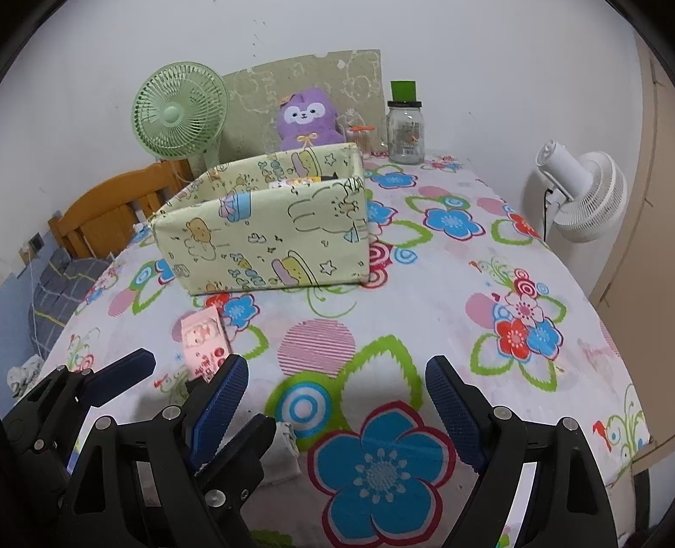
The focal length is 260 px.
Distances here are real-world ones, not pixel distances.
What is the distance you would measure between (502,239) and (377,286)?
0.580 ft

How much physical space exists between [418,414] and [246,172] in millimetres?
322

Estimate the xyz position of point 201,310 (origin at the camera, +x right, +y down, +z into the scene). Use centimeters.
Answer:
(-13.6, 3.5, 23.6)

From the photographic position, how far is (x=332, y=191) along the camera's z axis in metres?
0.18

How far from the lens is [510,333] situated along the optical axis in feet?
0.57

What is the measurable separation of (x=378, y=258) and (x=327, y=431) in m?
0.17

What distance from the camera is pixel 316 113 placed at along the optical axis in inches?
19.42

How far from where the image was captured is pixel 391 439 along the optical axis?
0.13m

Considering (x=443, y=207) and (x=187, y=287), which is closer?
(x=187, y=287)

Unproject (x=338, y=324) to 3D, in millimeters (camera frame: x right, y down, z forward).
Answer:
(1, 40, 206)

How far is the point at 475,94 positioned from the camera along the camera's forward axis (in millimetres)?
495

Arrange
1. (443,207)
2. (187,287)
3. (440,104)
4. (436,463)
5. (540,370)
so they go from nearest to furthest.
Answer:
(436,463) → (540,370) → (187,287) → (443,207) → (440,104)

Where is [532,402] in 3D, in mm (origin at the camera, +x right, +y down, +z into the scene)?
(133, 85, 126)

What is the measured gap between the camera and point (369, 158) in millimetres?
571

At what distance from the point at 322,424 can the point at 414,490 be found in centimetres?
7.0

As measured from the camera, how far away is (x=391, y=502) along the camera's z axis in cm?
10.0

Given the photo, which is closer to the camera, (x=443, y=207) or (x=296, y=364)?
(x=296, y=364)

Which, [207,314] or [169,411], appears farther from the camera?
[207,314]

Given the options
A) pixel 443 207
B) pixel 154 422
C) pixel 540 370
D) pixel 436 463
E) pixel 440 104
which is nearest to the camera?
pixel 154 422

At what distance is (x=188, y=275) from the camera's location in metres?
0.23

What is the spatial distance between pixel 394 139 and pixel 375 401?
1.645 feet

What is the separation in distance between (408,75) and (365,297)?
1.941ft

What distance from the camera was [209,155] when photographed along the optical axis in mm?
516
